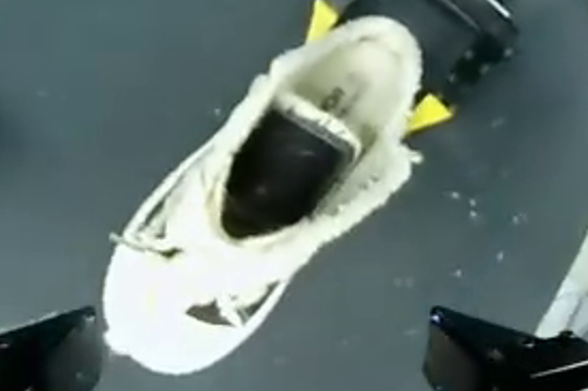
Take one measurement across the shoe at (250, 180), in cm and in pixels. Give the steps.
Physical span ≈ 7.2 cm
Endpoints: (210, 140), (319, 249)
Apparent span = √((319 - 210)² + (249 - 140)²) = 154 px
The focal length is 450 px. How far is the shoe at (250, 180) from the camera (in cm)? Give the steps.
Depth = focal length × physical span / apparent span = 450 × 7.2 / 154 = 21.0 cm
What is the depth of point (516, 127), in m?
0.323
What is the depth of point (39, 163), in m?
0.297
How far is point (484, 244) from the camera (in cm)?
29.7
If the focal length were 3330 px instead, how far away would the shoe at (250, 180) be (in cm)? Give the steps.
Depth = focal length × physical span / apparent span = 3330 × 7.2 / 154 = 155.7 cm
